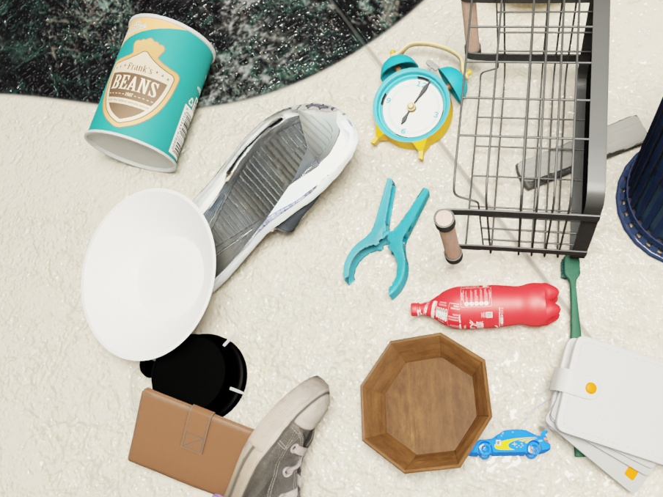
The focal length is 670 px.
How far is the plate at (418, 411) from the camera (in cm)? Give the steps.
Edge pixels: (425, 335), (425, 471)
Actual span across the view ≈ 12.7 cm
Span in pixels = 471 − 335 = 136 px
Distance = focal length × actual span ÷ span in pixels = 670 × 12.7 ÷ 136 = 62.6 cm
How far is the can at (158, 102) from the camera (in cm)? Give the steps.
Edge pixels: (176, 20), (126, 164)
Actual span across the view ≈ 17.0 cm
Span in pixels = √((176 − 126)² + (164 − 20)²) = 152 px
Distance = focal length × actual span ÷ span in pixels = 670 × 17.0 ÷ 152 = 74.9 cm
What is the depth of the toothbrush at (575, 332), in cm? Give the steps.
Edge pixels: (570, 256), (574, 455)
Actual span across the view ≈ 18.8 cm
Span in pixels = √((574 − 570)² + (455 − 256)²) = 199 px
Distance = focal length × actual span ÷ span in pixels = 670 × 18.8 ÷ 199 = 63.3 cm
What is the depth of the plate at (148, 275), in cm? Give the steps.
Edge pixels: (151, 188), (150, 360)
Actual span across the view ≈ 17.7 cm
Span in pixels = √((151 − 150)² + (360 − 188)²) = 172 px
Distance = focal length × actual span ÷ span in pixels = 670 × 17.7 ÷ 172 = 68.9 cm
